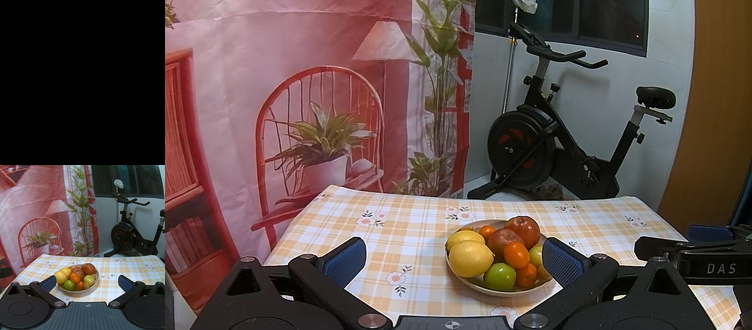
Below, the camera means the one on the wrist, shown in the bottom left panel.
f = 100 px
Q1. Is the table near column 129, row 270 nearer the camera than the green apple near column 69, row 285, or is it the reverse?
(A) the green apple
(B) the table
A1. A

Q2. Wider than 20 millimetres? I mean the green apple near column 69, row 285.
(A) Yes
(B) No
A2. A

